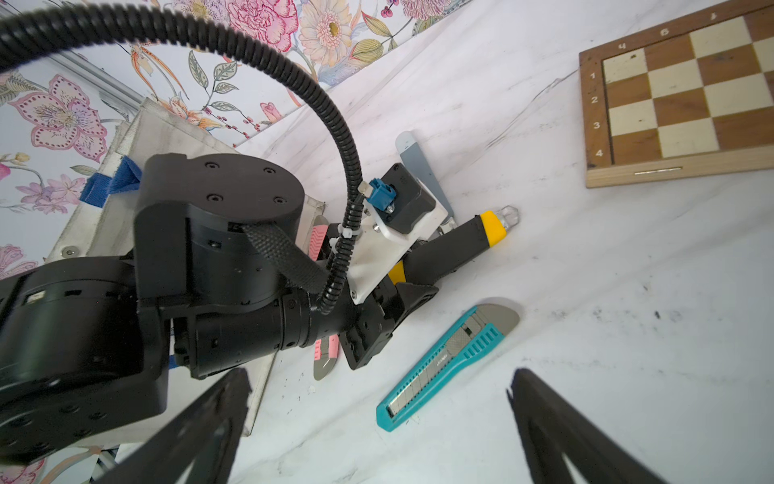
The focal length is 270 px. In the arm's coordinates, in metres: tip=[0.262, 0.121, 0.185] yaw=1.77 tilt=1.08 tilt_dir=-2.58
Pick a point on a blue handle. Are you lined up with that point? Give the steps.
Blue handle: pixel (490, 336)
Spot straight below the gripper: (498, 390)
Error right in the image ≈ 0.004 m
Error up in the image ≈ 0.037 m
Image right, in the arm's axes = (cos(yaw), sin(yaw)) = (cos(1.77), sin(1.77)) = (-0.198, 0.980)
Image up, in the arm's axes = (-sin(yaw), cos(yaw)) = (-0.980, -0.198)
Move = error right * image right + error up * image up = 0.004 * (-0.198, 0.980) + 0.037 * (-0.980, -0.198) = (-0.037, -0.003) m
Goal = tip + move = (0.262, 0.121) + (-0.037, -0.003) = (0.225, 0.118) m
Distance to move = sqrt((-0.037)^2 + (-0.003)^2) = 0.037 m
Lined up (within 0.02 m)? 0.037 >= 0.02, so no
